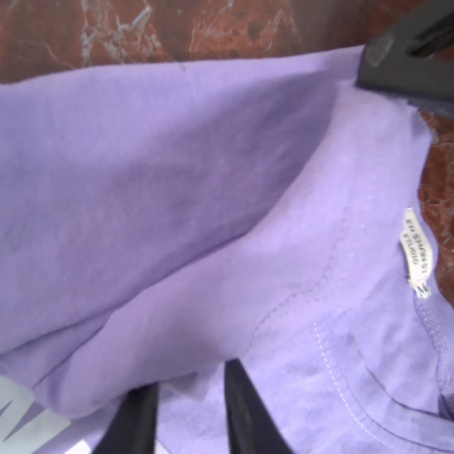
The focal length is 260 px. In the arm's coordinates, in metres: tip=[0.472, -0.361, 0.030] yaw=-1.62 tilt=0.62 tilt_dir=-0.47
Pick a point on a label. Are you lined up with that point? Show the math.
Label: at (414, 240)
Spot straight below the gripper: (183, 362)
Gap right in the picture: about 0.130 m
Gap up in the picture: about 0.046 m
Picture right, in the arm's axes = (cos(yaw), sin(yaw)) = (cos(-1.62), sin(-1.62)) = (-0.049, -0.999)
Picture up, in the arm's axes = (-sin(yaw), cos(yaw)) = (0.999, -0.049)
Move = gap right * picture right + gap up * picture up = 0.130 * (-0.049, -0.999) + 0.046 * (0.999, -0.049) = (0.040, -0.132) m
Target = tip + move = (0.472, -0.361) + (0.040, -0.132) = (0.512, -0.493) m
Length of the move = sqrt(0.040^2 + (-0.132)^2) = 0.138 m
Lined up (within 0.02 m)? 0.138 >= 0.02, so no
